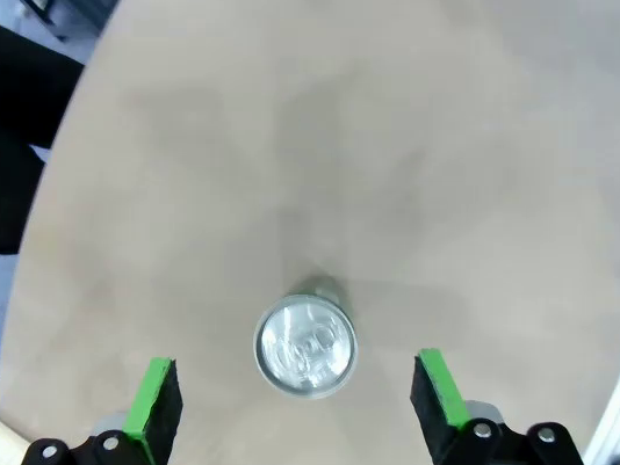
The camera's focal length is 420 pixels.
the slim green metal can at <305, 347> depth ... 0.207 m
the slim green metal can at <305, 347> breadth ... 0.052 m
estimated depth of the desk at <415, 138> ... 0.328 m
